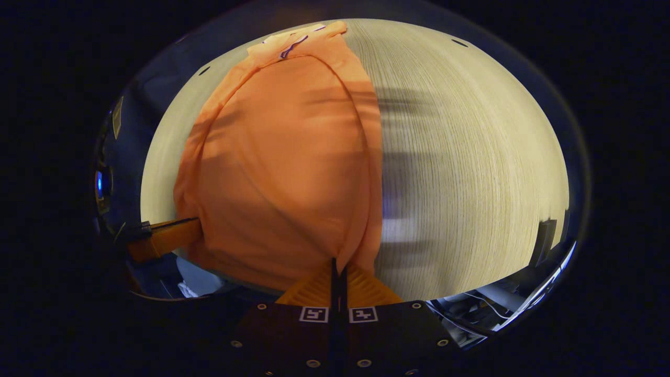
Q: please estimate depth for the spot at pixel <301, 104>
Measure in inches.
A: 6.0 inches
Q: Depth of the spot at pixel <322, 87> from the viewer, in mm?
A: 151 millimetres
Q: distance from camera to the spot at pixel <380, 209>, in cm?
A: 12.6 centimetres
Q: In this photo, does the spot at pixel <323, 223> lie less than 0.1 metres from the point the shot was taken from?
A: no
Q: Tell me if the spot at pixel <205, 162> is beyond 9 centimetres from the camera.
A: yes
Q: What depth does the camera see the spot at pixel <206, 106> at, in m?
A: 0.168 metres
